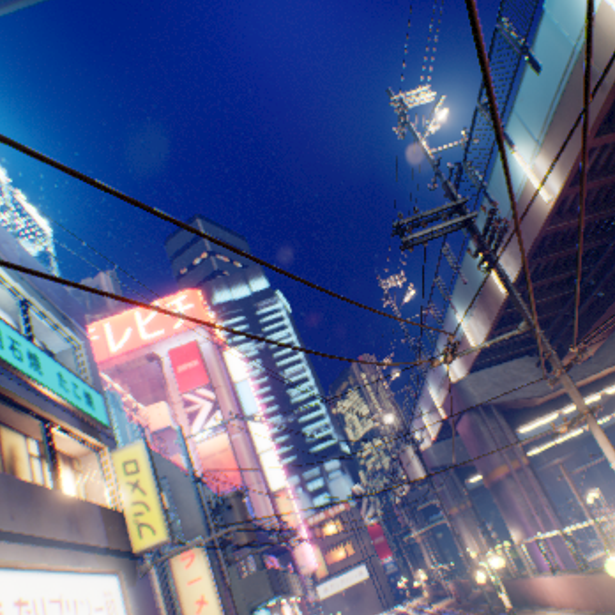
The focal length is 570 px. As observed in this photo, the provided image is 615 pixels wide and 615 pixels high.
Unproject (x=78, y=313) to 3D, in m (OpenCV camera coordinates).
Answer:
(-6.08, 0.19, 16.05)

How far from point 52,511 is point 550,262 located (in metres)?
15.6

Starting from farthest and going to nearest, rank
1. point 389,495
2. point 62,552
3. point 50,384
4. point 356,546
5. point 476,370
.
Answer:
point 389,495, point 356,546, point 476,370, point 50,384, point 62,552

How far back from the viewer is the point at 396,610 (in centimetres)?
5406

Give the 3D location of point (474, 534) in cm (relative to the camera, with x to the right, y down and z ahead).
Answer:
(1099, 1479, 3555)

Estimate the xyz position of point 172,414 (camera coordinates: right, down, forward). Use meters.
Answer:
(-10.92, 8.95, 48.27)

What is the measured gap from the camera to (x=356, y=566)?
66.0m

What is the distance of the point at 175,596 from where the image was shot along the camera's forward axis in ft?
67.7

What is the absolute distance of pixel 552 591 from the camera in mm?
17360

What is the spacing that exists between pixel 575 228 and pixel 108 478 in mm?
14601

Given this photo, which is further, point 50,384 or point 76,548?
point 50,384

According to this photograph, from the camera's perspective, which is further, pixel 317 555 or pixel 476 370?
pixel 317 555

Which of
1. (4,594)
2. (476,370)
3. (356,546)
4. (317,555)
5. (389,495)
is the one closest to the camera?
(4,594)

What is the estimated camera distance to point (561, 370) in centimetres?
1044

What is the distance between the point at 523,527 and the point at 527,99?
701 inches

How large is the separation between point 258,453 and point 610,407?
95.4ft

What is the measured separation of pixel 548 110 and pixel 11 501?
1315 cm

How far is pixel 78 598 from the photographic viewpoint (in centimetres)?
1011

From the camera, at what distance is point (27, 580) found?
348 inches

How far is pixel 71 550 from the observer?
33.7 feet

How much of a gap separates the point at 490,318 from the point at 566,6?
38.0ft

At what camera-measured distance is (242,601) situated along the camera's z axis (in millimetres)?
23334
